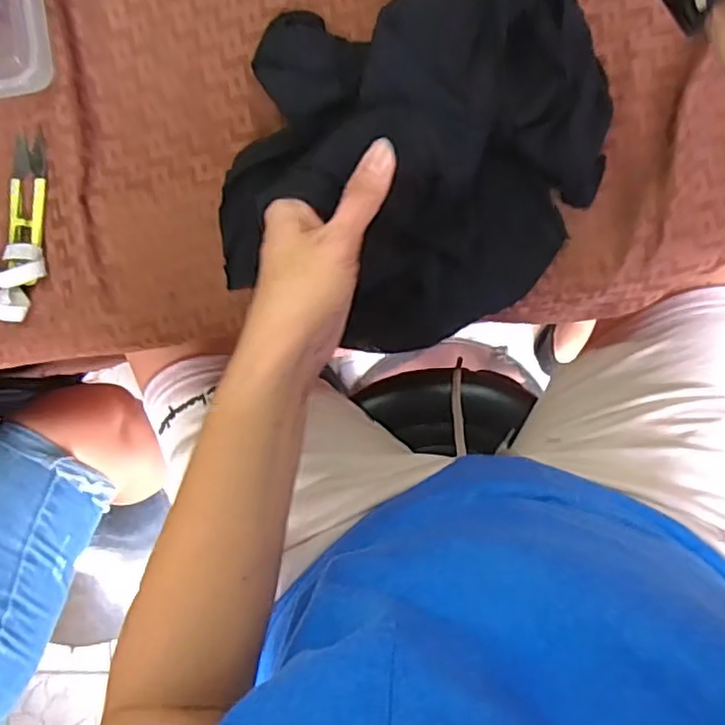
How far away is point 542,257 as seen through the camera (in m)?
0.419

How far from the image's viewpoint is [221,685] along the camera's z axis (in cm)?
34.9

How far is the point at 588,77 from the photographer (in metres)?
0.397

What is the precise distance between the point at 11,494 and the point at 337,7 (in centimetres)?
50.2

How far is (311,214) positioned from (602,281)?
0.202m

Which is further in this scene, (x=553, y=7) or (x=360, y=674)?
(x=553, y=7)

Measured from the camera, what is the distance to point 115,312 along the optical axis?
0.431 metres

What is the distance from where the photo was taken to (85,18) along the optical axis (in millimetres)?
447

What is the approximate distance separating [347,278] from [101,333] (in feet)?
0.630

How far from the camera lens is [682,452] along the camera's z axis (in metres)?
0.489

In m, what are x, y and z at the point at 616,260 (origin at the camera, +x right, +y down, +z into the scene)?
(0.168, -0.067, 0.417)

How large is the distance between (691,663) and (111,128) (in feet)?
1.479

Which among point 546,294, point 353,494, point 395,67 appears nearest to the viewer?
point 395,67

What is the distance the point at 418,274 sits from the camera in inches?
16.39

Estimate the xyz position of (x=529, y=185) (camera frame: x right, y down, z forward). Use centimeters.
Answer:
(10.8, -11.2, 40.9)

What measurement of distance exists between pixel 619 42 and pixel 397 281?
0.210m

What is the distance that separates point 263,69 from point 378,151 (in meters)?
0.127

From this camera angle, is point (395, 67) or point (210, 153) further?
point (210, 153)

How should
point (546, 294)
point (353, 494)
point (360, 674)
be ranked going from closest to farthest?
point (360, 674) < point (546, 294) < point (353, 494)

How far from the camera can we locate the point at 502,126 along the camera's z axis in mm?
396

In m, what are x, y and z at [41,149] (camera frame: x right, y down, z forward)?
(-0.210, -0.140, 0.434)

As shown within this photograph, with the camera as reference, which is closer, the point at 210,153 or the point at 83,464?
the point at 210,153

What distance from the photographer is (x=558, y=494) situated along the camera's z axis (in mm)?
432
